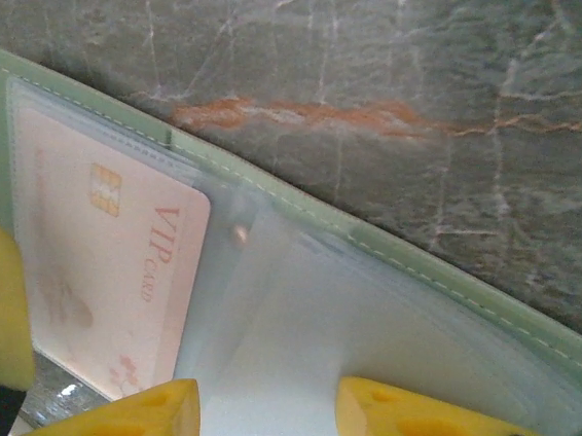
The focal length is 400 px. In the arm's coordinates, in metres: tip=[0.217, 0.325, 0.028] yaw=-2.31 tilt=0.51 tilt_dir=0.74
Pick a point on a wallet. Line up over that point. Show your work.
Wallet: pixel (242, 171)
Where the gripper would land: (282, 375)
Gap right in the image ≈ -0.010 m
Gap up in the image ≈ 0.051 m
Image right, in the arm's axes = (cos(yaw), sin(yaw)) = (cos(-2.31), sin(-2.31)) = (-0.674, -0.739)
Image up, in the arm's axes = (-sin(yaw), cos(yaw)) = (0.739, -0.674)
Move = gap right × image right + gap up × image up = -0.010 × (-0.674, -0.739) + 0.051 × (0.739, -0.674) = (0.044, -0.027) m
Target = tip + move = (0.217, 0.325) + (0.044, -0.027) = (0.261, 0.298) m
Length of the move = √(0.044² + (-0.027)²) = 0.052 m
Already lined up (within 0.02 m)? 0.052 ≥ 0.02, so no
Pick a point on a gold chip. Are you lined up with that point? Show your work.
Gold chip: pixel (105, 190)
Where the gripper would land: (282, 375)
Gap right in the image ≈ -0.045 m
Gap up in the image ≈ 0.043 m
Image right, in the arm's axes = (cos(yaw), sin(yaw)) = (cos(-2.31), sin(-2.31)) = (-0.674, -0.739)
Image up, in the arm's axes = (-sin(yaw), cos(yaw)) = (0.739, -0.674)
Move = gap right × image right + gap up × image up = -0.045 × (-0.674, -0.739) + 0.043 × (0.739, -0.674) = (0.062, 0.004) m
Target = tip + move = (0.217, 0.325) + (0.062, 0.004) = (0.279, 0.329) m
Length of the move = √(0.062² + 0.004²) = 0.062 m
Lined up (within 0.02 m)? 0.062 ≥ 0.02, so no
